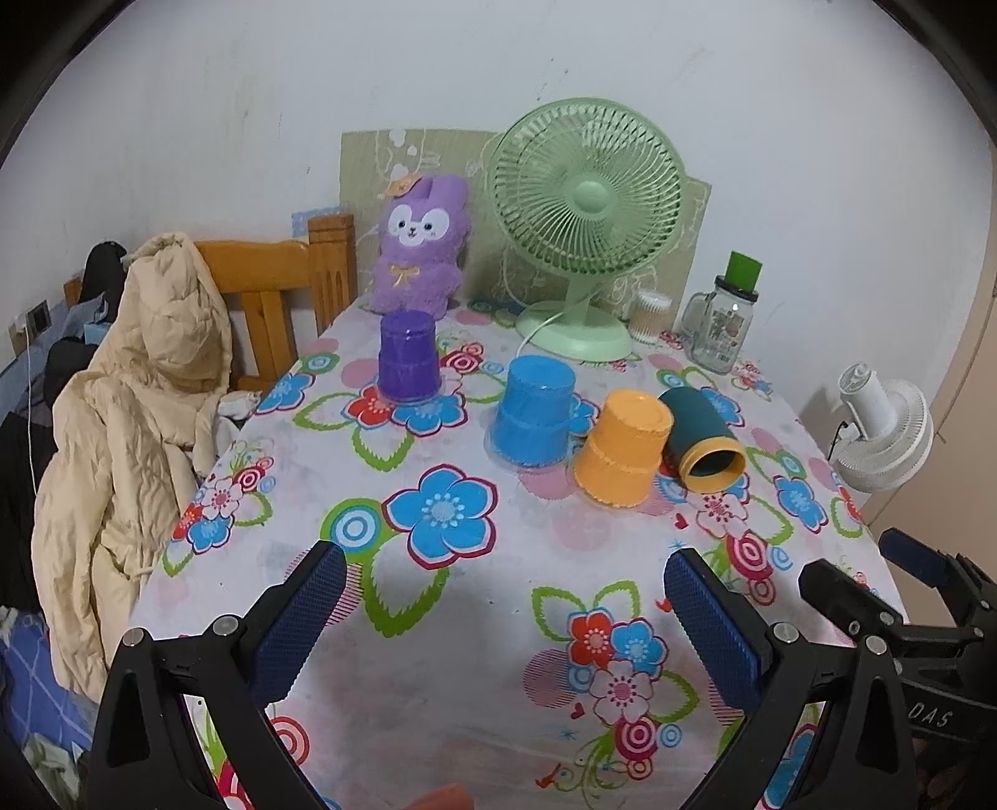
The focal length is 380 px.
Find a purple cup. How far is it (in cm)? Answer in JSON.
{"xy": [409, 356], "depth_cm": 34.6}
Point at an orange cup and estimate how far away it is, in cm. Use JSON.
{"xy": [624, 449], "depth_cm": 26.7}
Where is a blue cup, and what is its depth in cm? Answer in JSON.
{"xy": [534, 412], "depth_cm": 28.9}
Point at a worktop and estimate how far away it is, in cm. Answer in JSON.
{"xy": [499, 624], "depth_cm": 21.7}
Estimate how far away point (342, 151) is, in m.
0.447
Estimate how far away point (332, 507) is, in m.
0.269
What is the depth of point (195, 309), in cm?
46.3
